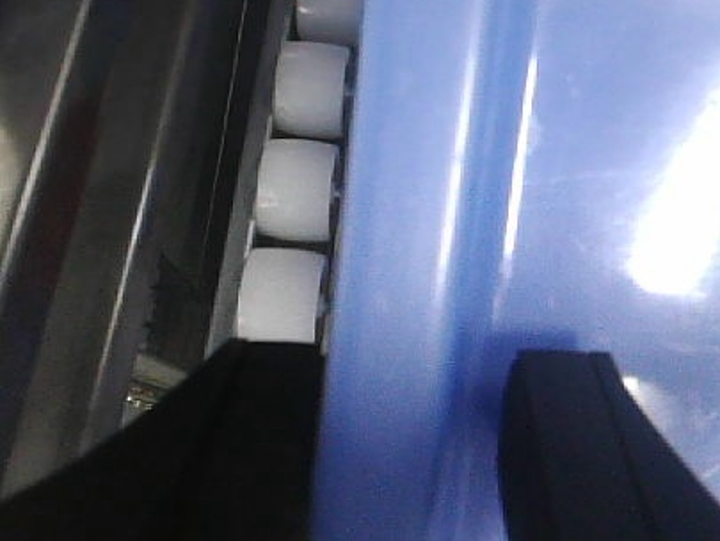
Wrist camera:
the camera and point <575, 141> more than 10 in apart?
no
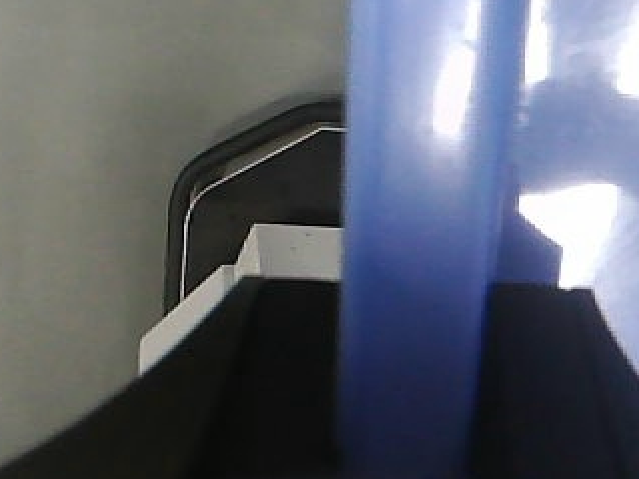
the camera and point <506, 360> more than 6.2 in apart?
no
